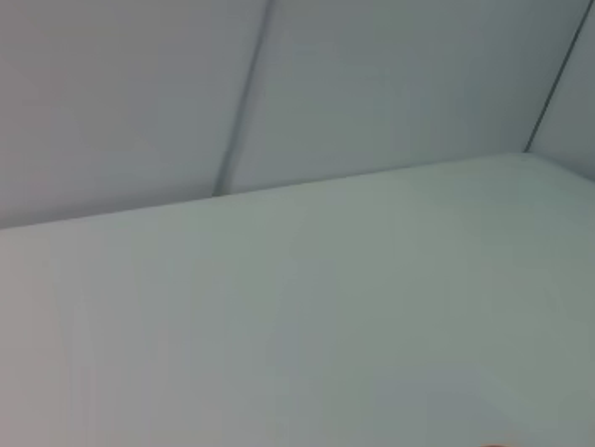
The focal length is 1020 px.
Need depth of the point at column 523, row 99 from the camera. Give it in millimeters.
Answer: 830 mm
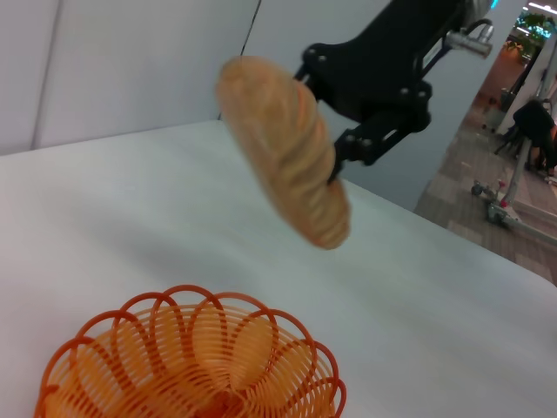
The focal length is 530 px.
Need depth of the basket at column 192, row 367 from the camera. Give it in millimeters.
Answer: 308 mm
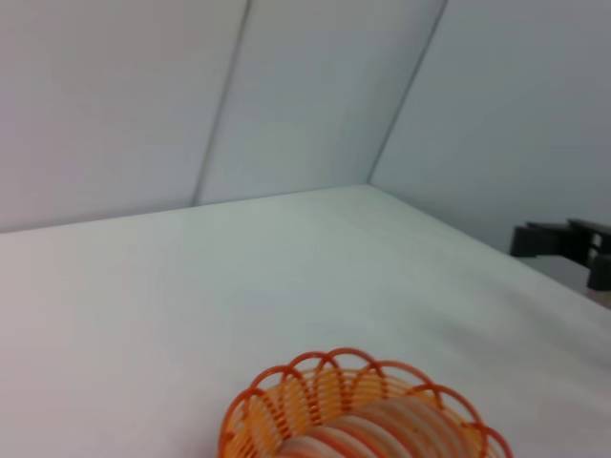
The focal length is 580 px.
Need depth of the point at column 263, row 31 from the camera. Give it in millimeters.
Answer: 538 mm
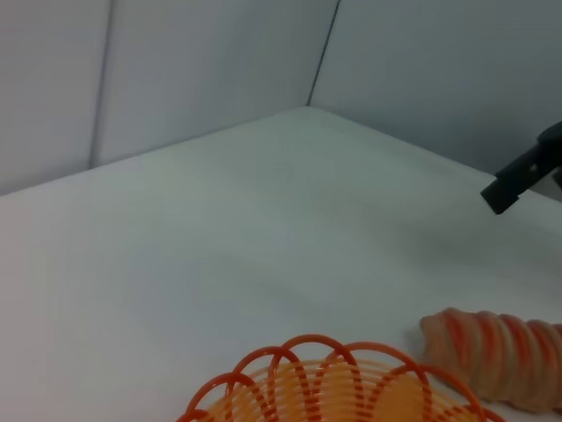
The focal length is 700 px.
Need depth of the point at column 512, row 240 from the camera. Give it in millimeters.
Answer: 641 mm
